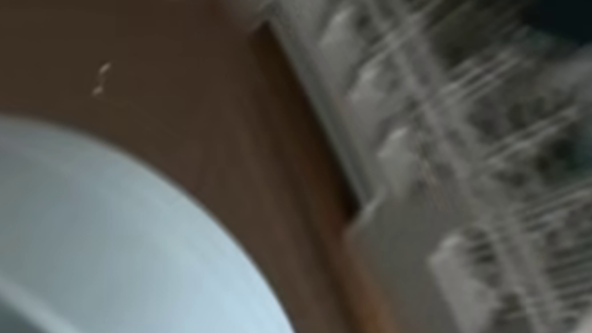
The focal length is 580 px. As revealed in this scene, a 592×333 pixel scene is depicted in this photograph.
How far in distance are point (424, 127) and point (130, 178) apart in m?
0.26

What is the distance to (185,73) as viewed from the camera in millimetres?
357

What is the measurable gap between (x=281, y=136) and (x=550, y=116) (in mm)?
355

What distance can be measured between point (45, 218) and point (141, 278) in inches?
0.52

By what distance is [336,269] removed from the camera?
359 mm

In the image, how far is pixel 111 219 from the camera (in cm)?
7.5

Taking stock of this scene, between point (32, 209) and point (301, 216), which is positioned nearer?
point (32, 209)

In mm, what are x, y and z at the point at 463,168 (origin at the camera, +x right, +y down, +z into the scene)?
(93, 1, 319)

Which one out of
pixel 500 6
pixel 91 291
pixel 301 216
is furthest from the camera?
pixel 500 6

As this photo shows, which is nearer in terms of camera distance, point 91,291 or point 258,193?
point 91,291

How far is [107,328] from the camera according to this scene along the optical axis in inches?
2.35

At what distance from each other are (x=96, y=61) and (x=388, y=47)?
0.537ft

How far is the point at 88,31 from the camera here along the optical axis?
327mm

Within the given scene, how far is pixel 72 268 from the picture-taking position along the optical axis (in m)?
0.06

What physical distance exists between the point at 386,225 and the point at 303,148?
0.08 meters

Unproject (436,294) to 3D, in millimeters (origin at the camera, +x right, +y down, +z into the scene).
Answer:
(84, 77, 341)

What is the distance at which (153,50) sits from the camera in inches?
13.75

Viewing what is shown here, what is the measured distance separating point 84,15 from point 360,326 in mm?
245

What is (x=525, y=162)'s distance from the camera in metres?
0.55

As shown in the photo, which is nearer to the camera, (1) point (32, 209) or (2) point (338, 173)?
(1) point (32, 209)

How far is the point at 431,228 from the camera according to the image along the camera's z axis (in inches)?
13.22

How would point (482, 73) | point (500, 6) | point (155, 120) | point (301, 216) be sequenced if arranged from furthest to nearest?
point (482, 73) → point (500, 6) → point (301, 216) → point (155, 120)

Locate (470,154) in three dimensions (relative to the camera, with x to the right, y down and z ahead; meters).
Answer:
(0.098, -0.007, 0.323)
